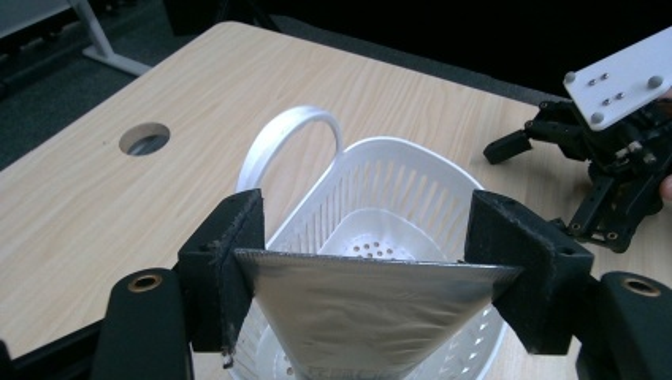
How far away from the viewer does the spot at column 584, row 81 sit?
23 centimeters
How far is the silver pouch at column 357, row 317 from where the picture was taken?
8 centimeters
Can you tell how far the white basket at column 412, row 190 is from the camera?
24 centimeters
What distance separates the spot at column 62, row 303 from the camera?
25 centimeters
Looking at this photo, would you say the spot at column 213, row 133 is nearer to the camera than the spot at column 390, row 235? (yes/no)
no
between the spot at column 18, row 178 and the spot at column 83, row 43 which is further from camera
the spot at column 83, row 43
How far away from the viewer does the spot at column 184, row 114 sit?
37 centimeters
